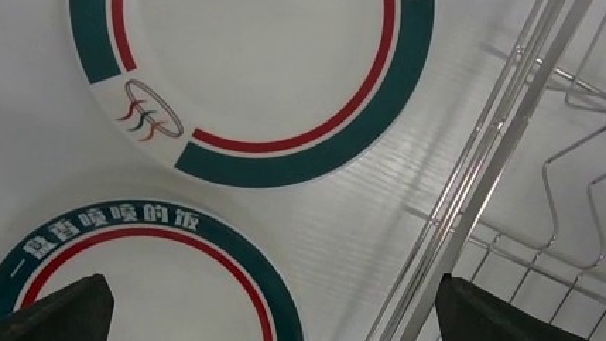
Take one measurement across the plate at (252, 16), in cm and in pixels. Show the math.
Actual size: about 19.7 cm
Opposite edges: (72, 32), (431, 32)
Size in the image = 431 - 72 = 359 px
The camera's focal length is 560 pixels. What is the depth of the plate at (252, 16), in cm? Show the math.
Distance from the camera = focal length * actual size / size in the image = 560 * 19.7 / 359 = 30.7 cm
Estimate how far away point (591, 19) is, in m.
0.333
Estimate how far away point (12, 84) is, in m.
0.315
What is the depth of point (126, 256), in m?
0.335
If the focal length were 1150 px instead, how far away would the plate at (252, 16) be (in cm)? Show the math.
Distance from the camera = focal length * actual size / size in the image = 1150 * 19.7 / 359 = 63.1 cm
